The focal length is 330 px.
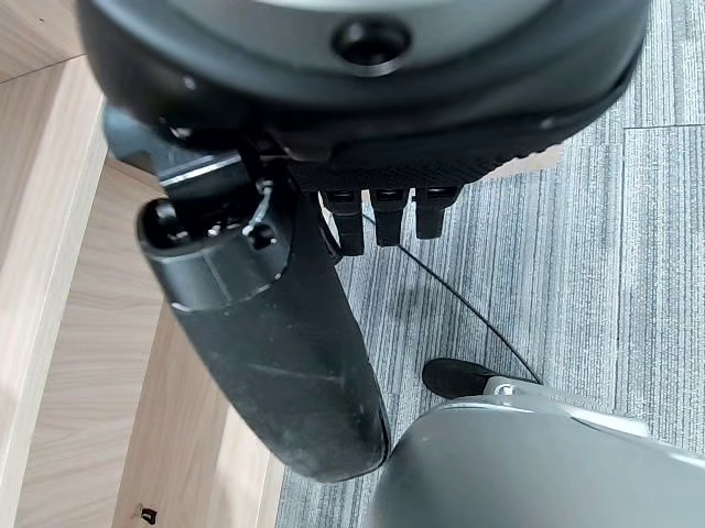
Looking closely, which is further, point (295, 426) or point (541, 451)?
point (541, 451)

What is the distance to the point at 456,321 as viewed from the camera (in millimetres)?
579

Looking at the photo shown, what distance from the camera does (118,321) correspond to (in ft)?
2.08

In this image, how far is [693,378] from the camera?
0.47 meters

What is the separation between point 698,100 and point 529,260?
37.3 centimetres

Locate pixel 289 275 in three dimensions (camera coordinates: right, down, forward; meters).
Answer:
(-0.012, 0.000, 0.064)

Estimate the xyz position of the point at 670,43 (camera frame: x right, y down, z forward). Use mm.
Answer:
(549, -400, 555)

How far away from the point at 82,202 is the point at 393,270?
47.1 cm

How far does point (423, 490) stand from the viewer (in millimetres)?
112

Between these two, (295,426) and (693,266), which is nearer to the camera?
(295,426)

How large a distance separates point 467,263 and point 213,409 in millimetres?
546

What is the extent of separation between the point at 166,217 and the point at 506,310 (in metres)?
0.58

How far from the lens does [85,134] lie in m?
0.30

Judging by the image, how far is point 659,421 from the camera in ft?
1.55

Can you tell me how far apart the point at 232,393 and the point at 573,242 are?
24.42 inches

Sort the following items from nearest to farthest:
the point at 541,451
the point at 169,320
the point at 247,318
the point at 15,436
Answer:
1. the point at 247,318
2. the point at 541,451
3. the point at 15,436
4. the point at 169,320

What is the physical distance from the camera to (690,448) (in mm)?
456

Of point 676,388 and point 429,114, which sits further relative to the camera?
point 676,388

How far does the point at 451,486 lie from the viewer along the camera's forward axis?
0.359 feet

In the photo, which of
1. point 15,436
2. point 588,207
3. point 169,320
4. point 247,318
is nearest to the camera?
point 247,318

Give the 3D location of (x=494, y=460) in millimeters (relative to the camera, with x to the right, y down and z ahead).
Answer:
(50, 65, 117)

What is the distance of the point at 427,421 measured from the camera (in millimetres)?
138

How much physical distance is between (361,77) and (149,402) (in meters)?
0.82
